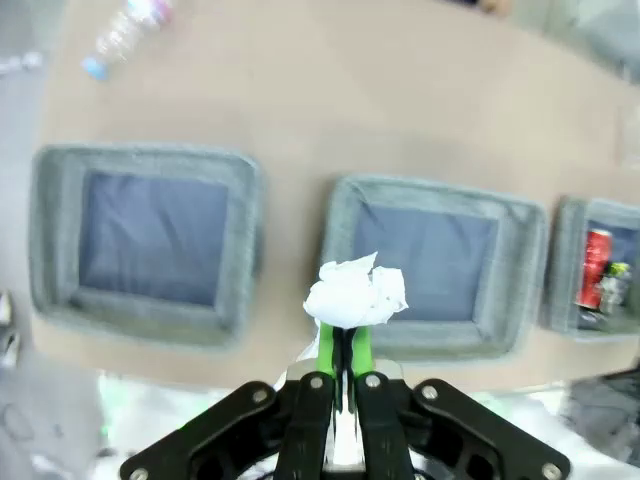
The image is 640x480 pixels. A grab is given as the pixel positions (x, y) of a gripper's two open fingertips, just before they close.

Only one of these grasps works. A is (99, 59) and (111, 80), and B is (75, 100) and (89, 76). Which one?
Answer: A

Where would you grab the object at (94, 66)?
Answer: [[93, 84], [110, 61]]

